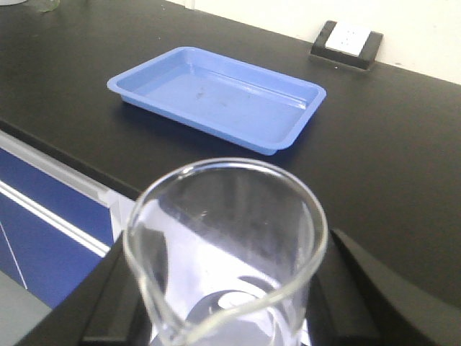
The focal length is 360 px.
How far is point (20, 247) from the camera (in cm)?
87.8
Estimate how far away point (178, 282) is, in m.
0.105
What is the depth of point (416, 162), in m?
0.573
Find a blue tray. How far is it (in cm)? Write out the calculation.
Position in the image: (256, 107)
Edge pixels: (129, 70), (305, 124)
Apparent size = √((305 − 129)² + (124 − 70)²) = 184 px
Real size ≈ 32.6 cm
Distance from the camera = focal length × real size ÷ apparent size = 360 × 32.6 ÷ 184 = 63.8 cm
